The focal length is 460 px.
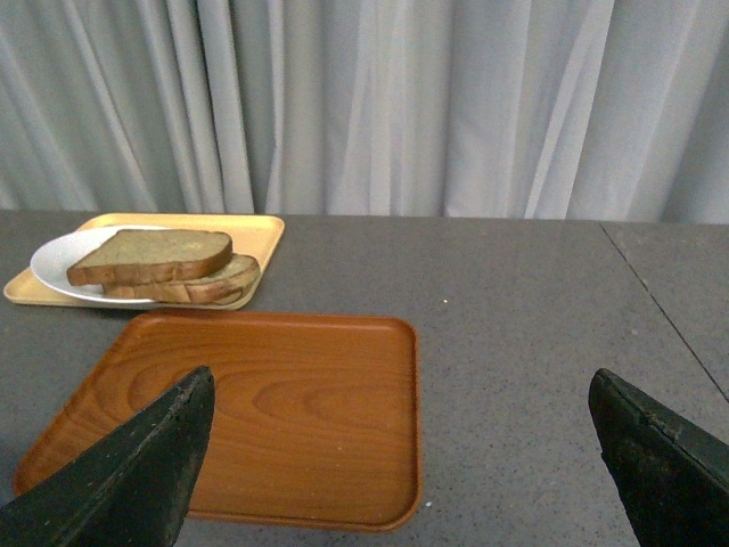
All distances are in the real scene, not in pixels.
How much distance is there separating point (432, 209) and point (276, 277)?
11.17 inches

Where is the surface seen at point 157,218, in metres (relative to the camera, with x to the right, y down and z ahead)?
(-0.330, -0.097, 0.720)

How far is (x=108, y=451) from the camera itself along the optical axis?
71 mm

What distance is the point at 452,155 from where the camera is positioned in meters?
0.653

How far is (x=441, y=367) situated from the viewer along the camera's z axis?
17.19 inches

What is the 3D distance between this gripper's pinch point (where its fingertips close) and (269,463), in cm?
29.0

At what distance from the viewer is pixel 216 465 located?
0.350m

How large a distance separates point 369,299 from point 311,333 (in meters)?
0.087

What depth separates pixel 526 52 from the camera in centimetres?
54.8

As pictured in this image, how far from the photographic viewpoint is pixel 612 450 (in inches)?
3.57

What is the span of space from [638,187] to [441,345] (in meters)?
0.429

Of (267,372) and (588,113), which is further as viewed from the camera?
(588,113)

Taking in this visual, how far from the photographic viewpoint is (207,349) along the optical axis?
46.4 cm

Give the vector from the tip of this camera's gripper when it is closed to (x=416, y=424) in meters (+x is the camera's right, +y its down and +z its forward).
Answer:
(0.035, 0.098, 0.276)

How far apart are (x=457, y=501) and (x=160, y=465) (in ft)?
0.976

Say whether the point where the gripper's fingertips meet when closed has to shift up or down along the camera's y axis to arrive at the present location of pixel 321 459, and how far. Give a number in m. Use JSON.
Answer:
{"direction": "down", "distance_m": 0.119}

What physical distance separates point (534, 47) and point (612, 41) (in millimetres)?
94

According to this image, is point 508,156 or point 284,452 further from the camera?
point 508,156

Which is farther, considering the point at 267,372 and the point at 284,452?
the point at 267,372

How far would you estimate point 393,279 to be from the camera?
56.7 centimetres

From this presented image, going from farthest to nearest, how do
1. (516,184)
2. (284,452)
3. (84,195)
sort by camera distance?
(84,195)
(516,184)
(284,452)

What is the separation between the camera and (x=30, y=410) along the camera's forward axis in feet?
1.308

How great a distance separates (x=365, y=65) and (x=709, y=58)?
1.435 ft

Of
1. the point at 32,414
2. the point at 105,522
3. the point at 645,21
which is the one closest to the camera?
the point at 105,522

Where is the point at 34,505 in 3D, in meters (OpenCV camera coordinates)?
(-0.045, 0.031, 0.061)

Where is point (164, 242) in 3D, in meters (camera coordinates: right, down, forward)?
(-0.230, -0.042, 0.520)

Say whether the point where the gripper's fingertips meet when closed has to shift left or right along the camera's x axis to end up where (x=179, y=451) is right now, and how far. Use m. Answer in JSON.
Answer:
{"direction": "left", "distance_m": 0.042}
